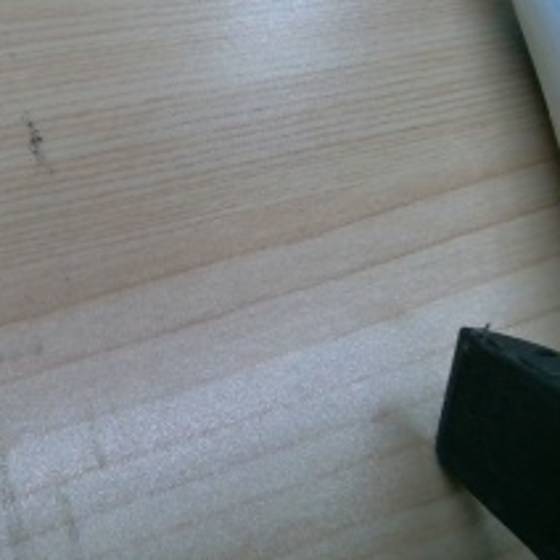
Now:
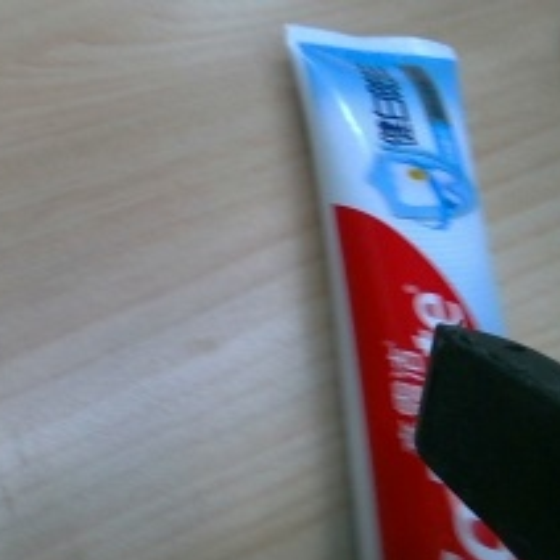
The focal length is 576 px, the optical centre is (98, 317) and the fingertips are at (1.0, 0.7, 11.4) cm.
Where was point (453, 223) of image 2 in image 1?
out of view
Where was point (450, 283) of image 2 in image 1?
out of view
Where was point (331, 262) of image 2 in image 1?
out of view
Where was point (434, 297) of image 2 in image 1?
out of view
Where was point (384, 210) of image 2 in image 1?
out of view
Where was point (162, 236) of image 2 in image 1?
[315, 159]
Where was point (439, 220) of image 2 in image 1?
out of view
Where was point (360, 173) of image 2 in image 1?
out of view
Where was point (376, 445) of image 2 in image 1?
out of view
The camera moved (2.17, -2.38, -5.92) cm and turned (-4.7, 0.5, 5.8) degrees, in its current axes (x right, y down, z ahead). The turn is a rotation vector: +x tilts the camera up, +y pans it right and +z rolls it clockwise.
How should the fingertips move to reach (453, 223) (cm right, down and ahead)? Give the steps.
In image 1: out of view, so can't triangulate
Estimated depth ≈ 14.9 cm
Right of the camera = (x - centre x) × depth / focal length = (453 - 98) × 14.9 / 576 = 9.2 cm
Down from the camera = (y - centre y) × depth / focal length = (223 - 317) × 14.9 / 576 = -2.4 cm
From the fingertips = (right, down, depth) - fingertips = (9.2, -2.4, 14.9) - (1.0, 0.7, 11.4) = (8.2, -3.1, 3.5) cm
Between the fingers? no
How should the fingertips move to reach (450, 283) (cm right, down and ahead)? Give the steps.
In image 1: out of view, so can't triangulate
Estimated depth ≈ 13.9 cm
Right of the camera = (x - centre x) × depth / focal length = (450 - 98) × 13.9 / 576 = 8.5 cm
Down from the camera = (y - centre y) × depth / focal length = (283 - 317) × 13.9 / 576 = -0.8 cm
From the fingertips = (right, down, depth) - fingertips = (8.5, -0.8, 13.9) - (1.0, 0.7, 11.4) = (7.5, -1.5, 2.5) cm
Between the fingers? no
